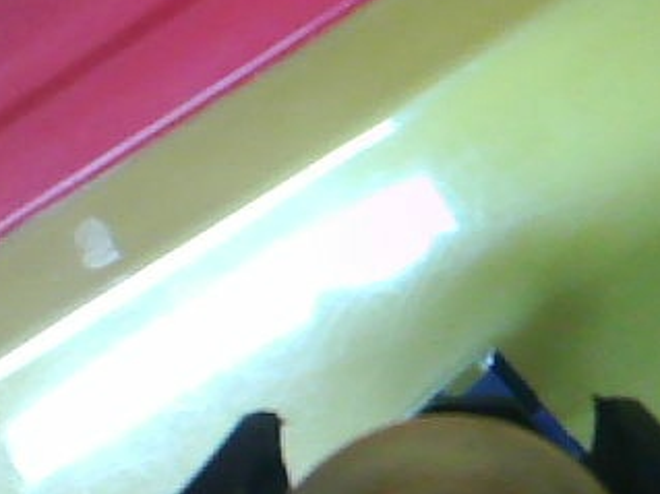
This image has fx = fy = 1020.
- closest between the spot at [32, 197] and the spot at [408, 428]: spot at [408, 428]
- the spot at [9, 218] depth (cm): 16.8
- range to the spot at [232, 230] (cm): 18.3
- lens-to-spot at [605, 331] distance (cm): 16.9
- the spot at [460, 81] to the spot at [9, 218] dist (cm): 7.6
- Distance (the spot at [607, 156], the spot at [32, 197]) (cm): 9.3
